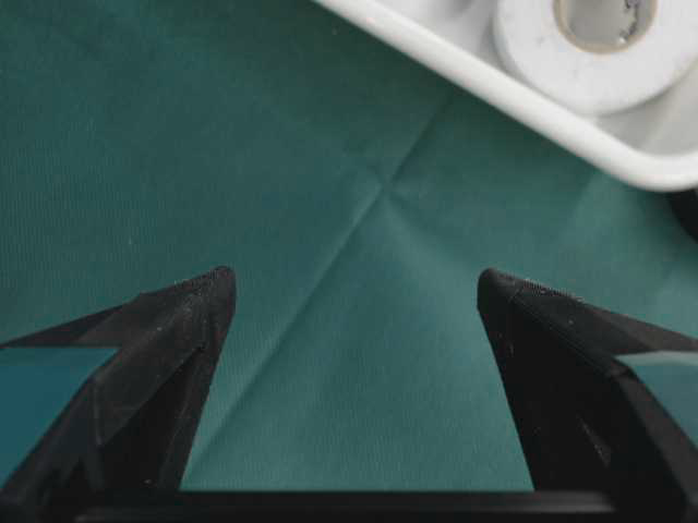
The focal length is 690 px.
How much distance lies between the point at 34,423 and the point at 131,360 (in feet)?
0.064

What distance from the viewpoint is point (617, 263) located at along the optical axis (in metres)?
0.258

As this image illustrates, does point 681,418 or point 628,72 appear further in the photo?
point 628,72

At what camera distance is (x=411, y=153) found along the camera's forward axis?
0.265 m

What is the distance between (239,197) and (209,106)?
0.039m

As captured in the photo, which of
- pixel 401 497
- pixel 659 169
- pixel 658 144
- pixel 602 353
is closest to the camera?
pixel 401 497

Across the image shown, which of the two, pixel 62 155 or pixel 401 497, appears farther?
pixel 62 155

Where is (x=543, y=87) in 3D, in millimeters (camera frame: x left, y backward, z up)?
(-74, -249, 61)

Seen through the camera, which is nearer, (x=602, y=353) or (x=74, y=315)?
(x=602, y=353)

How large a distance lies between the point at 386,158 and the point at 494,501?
204 mm

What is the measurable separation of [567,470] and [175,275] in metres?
0.169

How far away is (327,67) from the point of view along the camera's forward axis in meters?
0.272

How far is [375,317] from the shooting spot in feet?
0.816

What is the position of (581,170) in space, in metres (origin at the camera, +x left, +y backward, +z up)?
(-0.093, -0.266, 0.033)

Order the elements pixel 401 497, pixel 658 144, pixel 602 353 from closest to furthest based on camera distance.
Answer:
pixel 401 497
pixel 602 353
pixel 658 144

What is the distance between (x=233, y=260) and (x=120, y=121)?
0.070 meters

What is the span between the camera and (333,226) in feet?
0.841

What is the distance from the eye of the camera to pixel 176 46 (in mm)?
272

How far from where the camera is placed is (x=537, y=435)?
12.6 centimetres

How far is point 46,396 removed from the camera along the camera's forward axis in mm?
78

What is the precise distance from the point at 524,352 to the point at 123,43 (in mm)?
213

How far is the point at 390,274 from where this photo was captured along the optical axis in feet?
0.830

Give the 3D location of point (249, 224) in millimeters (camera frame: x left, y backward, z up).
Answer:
(33, -255, 12)
